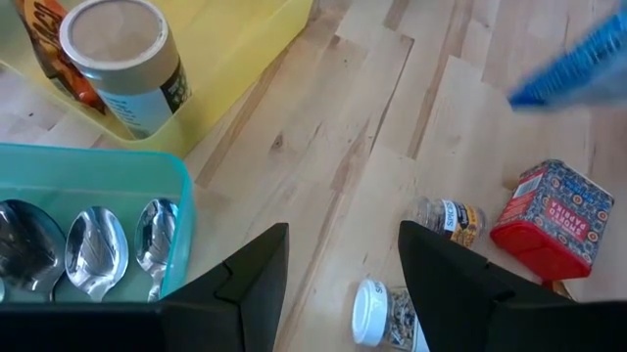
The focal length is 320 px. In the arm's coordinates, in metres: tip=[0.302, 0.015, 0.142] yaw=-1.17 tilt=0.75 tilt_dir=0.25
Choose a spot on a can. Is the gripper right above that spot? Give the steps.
Can: pixel (122, 64)
Where the gripper would land: (302, 278)
Offset right in the image ~ -0.114 m
Offset up in the image ~ 0.105 m
Image right, in the arm's axes = (cos(yaw), sin(yaw)) = (cos(-1.17), sin(-1.17)) = (0.390, -0.921)
Image up, in the arm's axes = (-sin(yaw), cos(yaw)) = (0.921, 0.390)
Move = offset right * image right + offset up * image up = -0.114 * (0.390, -0.921) + 0.105 * (0.921, 0.390) = (0.052, 0.146) m
Target = tip + move = (0.302, 0.015) + (0.052, 0.146) = (0.354, 0.161) m
Distance to move = sqrt(0.052**2 + 0.146**2) = 0.155 m
Lined up (within 0.02 m)? 0.155 >= 0.02, so no
